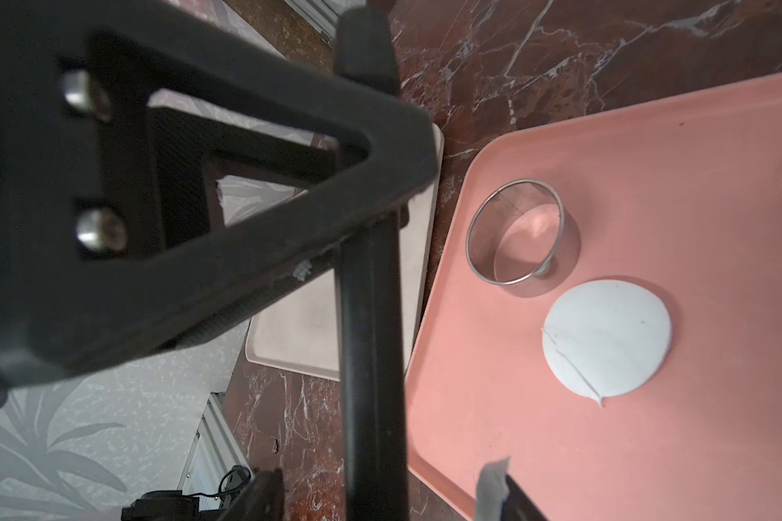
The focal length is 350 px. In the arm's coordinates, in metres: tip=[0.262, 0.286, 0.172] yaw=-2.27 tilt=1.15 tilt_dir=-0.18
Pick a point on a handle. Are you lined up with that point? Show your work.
Handle: at (368, 288)
Spot straight below the gripper: (600, 478)
Offset right in the picture ≈ 0.027 m, ignoring height (the point only appears left of the landing spot because of the viewpoint)
Offset up in the picture ≈ 0.037 m
Picture right, in the arm's axes = (cos(yaw), sin(yaw)) = (cos(-2.27), sin(-2.27)) = (-0.644, -0.765)
Picture up, in the arm's axes = (-sin(yaw), cos(yaw)) = (0.765, -0.644)
Move = offset right × picture right + offset up × picture up = 0.027 × (-0.644, -0.765) + 0.037 × (0.765, -0.644) = (0.011, -0.044) m
New position = tip + move = (0.262, 0.286) + (0.011, -0.044) = (0.273, 0.242) m
Length of the move = √(0.011² + (-0.044)²) = 0.045 m
Lined up (within 0.02 m)? 0.045 ≥ 0.02, so no
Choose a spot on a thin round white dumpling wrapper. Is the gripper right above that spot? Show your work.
Thin round white dumpling wrapper: at (606, 327)
Spot straight below the gripper: (600, 478)
Offset right in the picture ≈ 0.023 m
Offset up in the picture ≈ 0.073 m
Picture right, in the arm's axes = (cos(yaw), sin(yaw)) = (cos(-2.27), sin(-2.27)) = (-0.644, -0.765)
Picture up, in the arm's axes = (-sin(yaw), cos(yaw)) = (0.765, -0.644)
Move = offset right × picture right + offset up × picture up = 0.023 × (-0.644, -0.765) + 0.073 × (0.765, -0.644) = (0.041, -0.065) m
New position = tip + move = (0.262, 0.286) + (0.041, -0.065) = (0.303, 0.221) m
Length of the move = √(0.041² + (-0.065)²) = 0.077 m
Lined up (within 0.02 m)? 0.077 ≥ 0.02, so no
